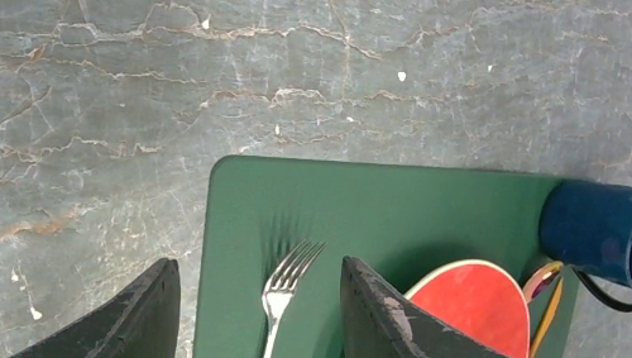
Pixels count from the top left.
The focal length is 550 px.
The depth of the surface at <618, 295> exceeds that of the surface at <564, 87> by 0.147 meters.
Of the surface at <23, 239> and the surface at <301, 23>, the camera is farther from the surface at <301, 23>.
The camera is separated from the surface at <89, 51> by 0.275 meters.
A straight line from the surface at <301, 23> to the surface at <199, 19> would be 0.071 meters long.
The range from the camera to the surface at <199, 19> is 0.308 meters.
